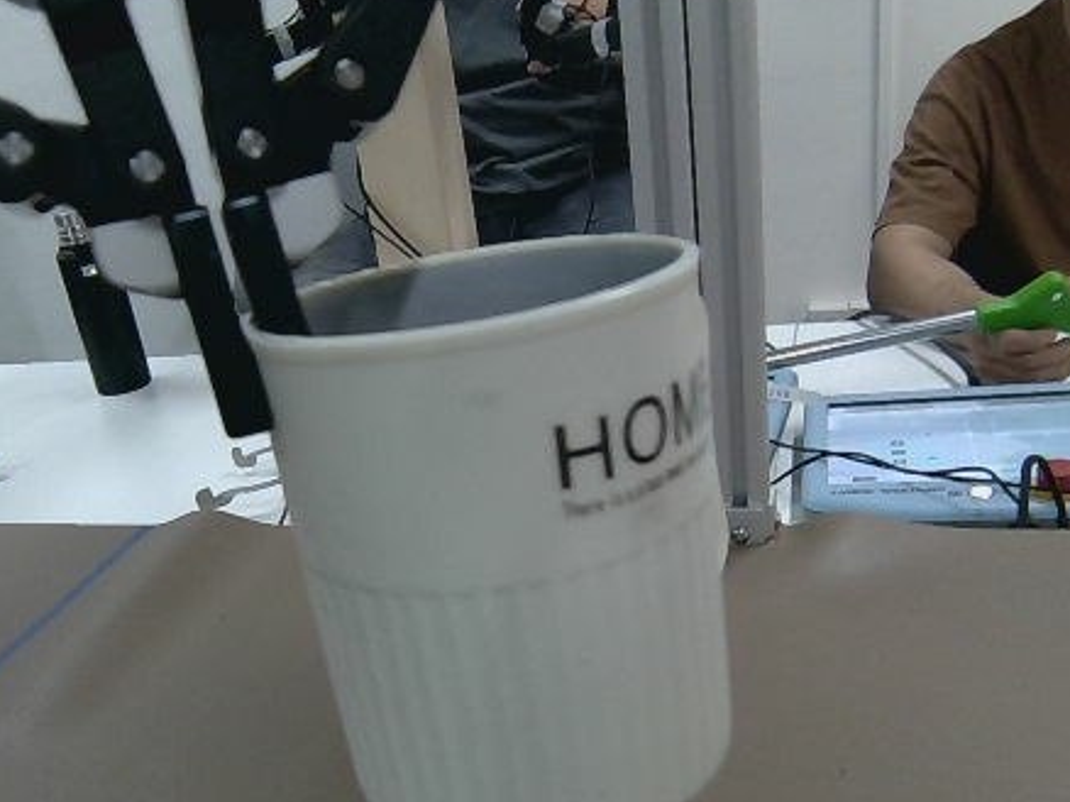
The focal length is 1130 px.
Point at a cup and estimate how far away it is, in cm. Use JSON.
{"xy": [524, 578], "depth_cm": 25.4}
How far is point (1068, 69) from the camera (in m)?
1.293
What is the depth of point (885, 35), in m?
2.194
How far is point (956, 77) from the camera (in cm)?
134.7
